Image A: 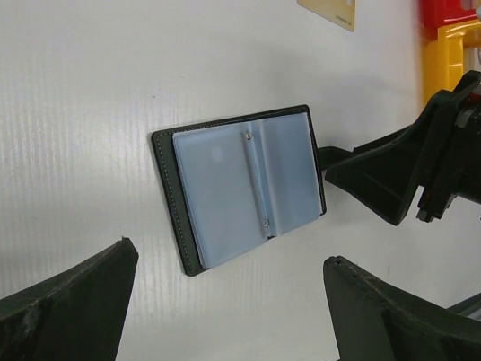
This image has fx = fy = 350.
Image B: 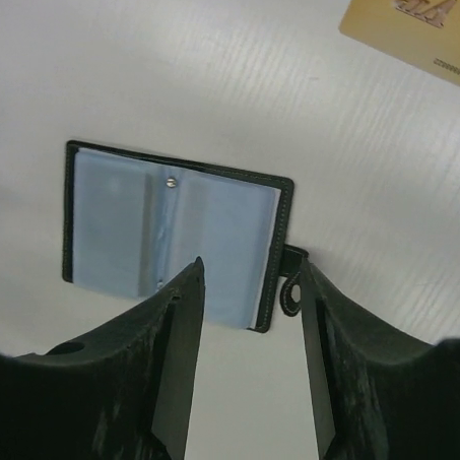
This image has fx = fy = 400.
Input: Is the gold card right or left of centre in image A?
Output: Right.
